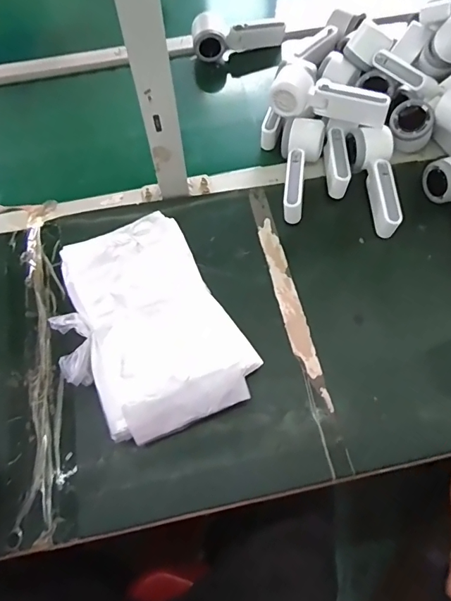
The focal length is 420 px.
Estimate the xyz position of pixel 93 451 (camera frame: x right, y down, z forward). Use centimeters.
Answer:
(-14.6, 16.7, 46.9)

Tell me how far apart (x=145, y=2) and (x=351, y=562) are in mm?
1202

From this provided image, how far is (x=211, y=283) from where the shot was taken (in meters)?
0.531

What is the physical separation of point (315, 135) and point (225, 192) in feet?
0.506

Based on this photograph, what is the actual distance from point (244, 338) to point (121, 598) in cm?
48.1

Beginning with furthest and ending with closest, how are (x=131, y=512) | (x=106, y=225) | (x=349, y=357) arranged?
(x=106, y=225), (x=349, y=357), (x=131, y=512)

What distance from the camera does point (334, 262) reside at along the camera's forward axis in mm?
580

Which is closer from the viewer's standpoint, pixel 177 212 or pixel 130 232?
pixel 130 232

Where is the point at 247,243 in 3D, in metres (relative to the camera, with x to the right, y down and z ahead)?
(0.031, -0.080, 0.591)

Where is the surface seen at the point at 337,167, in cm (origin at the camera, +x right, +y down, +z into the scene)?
(15.3, -18.2, 58.2)

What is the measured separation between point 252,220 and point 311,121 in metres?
0.172

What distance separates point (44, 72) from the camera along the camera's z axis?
30.14 inches

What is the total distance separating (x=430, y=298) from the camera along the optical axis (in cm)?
55.5

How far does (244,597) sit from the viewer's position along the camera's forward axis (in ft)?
1.767

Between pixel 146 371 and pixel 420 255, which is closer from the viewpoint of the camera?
pixel 146 371

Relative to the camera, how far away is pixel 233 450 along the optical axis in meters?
0.468

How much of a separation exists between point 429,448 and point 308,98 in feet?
1.609

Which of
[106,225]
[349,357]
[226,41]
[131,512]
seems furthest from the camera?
[226,41]

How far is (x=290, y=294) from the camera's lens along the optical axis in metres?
0.555

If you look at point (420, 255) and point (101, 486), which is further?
point (420, 255)

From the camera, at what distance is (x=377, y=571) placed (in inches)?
39.09

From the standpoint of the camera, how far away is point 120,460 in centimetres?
46.3

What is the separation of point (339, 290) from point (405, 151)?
0.276 meters
